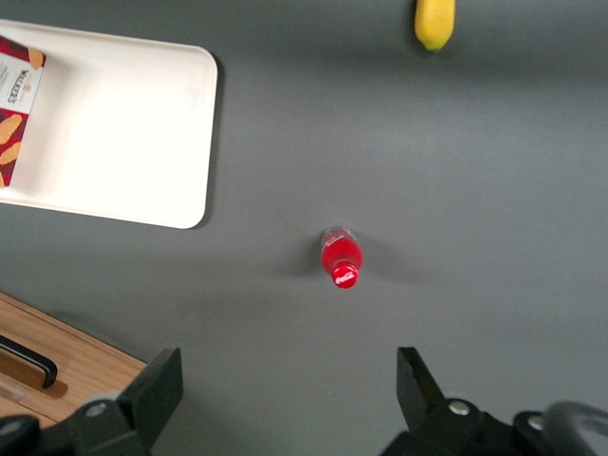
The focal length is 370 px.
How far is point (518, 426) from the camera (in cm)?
8.8
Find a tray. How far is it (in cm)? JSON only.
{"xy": [117, 140], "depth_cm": 55.7}
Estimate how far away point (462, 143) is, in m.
0.544
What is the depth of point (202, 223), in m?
0.573
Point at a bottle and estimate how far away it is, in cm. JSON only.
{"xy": [340, 251], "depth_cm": 42.2}
